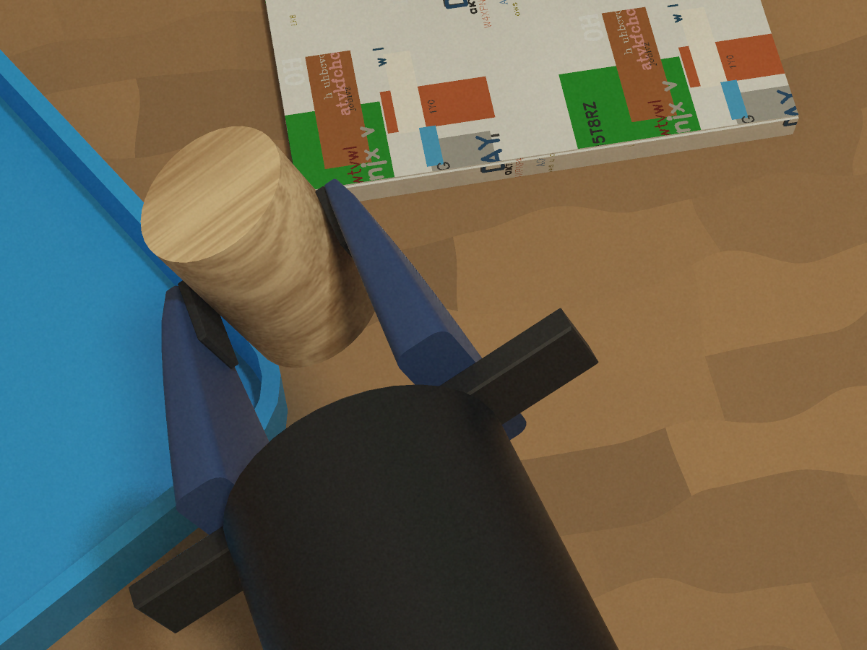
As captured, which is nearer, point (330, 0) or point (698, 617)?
point (698, 617)

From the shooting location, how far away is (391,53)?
0.681 metres

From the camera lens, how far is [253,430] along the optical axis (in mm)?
345

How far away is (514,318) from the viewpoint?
0.642 metres

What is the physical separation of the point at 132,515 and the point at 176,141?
0.545 ft

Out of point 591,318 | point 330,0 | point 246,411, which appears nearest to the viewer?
point 246,411

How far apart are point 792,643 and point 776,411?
0.300ft

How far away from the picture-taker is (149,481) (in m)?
0.608

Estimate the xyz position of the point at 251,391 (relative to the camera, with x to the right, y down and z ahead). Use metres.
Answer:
(-0.071, 0.026, 0.624)

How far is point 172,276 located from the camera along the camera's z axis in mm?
637

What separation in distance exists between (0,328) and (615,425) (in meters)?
0.244

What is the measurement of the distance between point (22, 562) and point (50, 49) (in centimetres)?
23.2

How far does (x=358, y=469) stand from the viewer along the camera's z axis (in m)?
0.283

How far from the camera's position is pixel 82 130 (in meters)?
0.679

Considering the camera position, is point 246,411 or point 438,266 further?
point 438,266

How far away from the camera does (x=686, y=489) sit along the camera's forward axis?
0.611 meters

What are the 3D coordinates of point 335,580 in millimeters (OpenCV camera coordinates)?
(-16, 43, 272)
